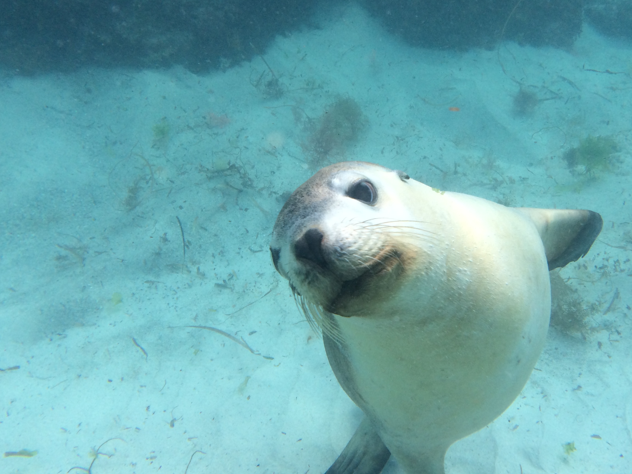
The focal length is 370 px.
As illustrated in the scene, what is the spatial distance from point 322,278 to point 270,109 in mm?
5310

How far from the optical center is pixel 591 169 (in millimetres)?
4548

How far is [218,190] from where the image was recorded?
4768 millimetres

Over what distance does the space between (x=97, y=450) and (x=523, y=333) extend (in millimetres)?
3289

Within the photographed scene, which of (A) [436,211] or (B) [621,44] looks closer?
(A) [436,211]

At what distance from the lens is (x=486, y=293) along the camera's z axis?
139 cm

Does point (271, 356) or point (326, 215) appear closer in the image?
point (326, 215)

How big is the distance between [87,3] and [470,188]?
6.78 metres

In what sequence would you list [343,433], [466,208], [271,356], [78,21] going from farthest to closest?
1. [78,21]
2. [271,356]
3. [343,433]
4. [466,208]

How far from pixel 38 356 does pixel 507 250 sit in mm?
4337

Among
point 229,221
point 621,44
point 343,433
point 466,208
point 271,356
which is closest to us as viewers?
point 466,208

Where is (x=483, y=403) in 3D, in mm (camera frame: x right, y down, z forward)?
(785, 774, 1672)

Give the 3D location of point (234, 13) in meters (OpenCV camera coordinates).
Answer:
(-1.40, -3.97, 6.64)

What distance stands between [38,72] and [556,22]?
9.83 metres

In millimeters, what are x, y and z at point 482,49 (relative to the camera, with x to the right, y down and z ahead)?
(3378, -3799, 6978)

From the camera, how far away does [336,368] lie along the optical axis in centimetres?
203

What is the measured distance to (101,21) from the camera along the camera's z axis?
655cm

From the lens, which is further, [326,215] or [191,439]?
[191,439]

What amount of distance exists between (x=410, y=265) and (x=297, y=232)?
344 mm

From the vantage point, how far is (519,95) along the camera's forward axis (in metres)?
5.89

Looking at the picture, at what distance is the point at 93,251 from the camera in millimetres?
4662

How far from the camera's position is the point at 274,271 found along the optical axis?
4.13 metres

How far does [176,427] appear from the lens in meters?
3.20
